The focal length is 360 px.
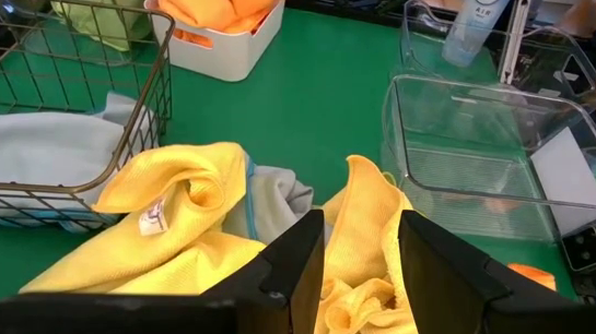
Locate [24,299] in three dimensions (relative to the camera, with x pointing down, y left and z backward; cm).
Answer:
(1.4, 2.8, -3.8)

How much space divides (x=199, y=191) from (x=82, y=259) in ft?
0.356

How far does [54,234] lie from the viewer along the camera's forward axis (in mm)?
347

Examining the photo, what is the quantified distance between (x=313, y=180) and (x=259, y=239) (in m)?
0.130

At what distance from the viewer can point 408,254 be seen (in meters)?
0.092

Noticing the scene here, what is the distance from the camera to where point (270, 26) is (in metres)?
0.521

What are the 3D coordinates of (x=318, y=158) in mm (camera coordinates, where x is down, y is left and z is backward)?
(-10, -26, -437)

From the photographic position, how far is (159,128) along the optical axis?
0.393m

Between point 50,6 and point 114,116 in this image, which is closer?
point 114,116

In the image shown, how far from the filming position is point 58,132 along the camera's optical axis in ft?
1.153

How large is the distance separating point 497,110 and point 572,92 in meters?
0.139

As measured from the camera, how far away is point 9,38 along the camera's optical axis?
0.496 meters

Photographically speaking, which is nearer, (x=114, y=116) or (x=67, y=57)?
(x=114, y=116)

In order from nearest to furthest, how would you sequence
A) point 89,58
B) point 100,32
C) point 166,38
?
point 166,38 → point 100,32 → point 89,58

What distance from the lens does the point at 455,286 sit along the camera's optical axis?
0.216 feet

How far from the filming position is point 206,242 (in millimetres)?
279

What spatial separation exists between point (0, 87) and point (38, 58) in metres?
0.063

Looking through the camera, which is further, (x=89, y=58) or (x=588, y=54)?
(x=588, y=54)

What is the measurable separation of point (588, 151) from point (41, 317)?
485mm

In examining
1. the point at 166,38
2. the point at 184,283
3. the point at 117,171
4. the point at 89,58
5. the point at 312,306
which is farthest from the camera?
the point at 89,58

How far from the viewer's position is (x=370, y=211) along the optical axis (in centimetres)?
30.5

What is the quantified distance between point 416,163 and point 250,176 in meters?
0.218

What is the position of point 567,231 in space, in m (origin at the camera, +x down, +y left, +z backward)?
(0.074, -0.305, -0.380)
